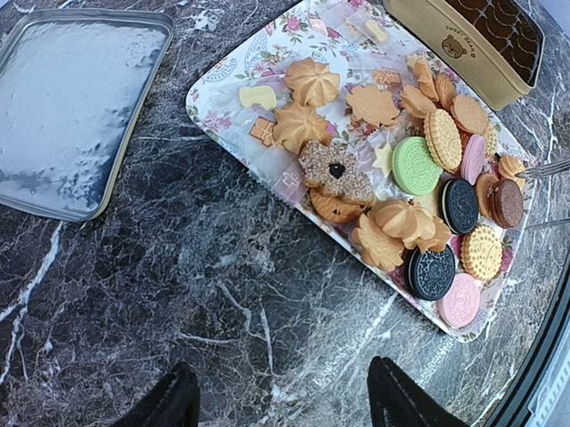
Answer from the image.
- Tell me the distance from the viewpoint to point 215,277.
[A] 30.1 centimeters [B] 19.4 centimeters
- B
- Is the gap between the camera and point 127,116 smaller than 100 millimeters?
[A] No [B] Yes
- A
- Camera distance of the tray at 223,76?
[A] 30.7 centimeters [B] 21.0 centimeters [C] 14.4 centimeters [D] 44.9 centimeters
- B
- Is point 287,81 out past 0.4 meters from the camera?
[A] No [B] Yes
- A
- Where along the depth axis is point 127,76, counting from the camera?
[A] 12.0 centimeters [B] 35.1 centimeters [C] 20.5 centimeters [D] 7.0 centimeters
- C
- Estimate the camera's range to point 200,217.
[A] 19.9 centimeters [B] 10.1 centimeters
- A
